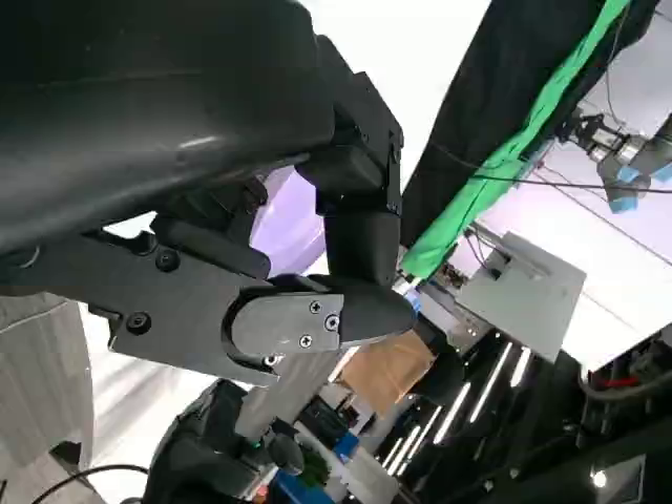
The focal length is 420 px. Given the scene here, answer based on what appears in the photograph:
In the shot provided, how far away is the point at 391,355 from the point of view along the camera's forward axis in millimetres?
1606

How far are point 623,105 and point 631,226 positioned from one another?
0.552m

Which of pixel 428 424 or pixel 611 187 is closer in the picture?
pixel 611 187

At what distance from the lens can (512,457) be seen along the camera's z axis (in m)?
3.905

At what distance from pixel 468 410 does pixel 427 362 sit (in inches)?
155.46

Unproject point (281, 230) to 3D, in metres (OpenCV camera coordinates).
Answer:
(-0.060, -0.023, 0.416)

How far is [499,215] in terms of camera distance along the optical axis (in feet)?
7.382

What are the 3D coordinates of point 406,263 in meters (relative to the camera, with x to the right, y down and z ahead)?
(0.165, 0.024, 1.052)

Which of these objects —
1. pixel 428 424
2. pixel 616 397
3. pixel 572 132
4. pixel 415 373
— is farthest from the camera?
pixel 428 424

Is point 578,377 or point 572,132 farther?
point 578,377

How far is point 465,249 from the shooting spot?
231.1 cm

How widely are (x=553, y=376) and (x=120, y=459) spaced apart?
4.639 metres

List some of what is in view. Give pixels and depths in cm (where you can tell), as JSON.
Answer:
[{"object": "green strip", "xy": [504, 168]}, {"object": "plate", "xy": [289, 226], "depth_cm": 42.2}]

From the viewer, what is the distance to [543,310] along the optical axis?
140.6 cm

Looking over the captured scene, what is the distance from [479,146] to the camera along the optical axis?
0.833 m

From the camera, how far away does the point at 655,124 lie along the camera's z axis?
5.730 feet

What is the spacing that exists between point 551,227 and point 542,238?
0.080 meters

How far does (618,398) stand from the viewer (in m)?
3.382
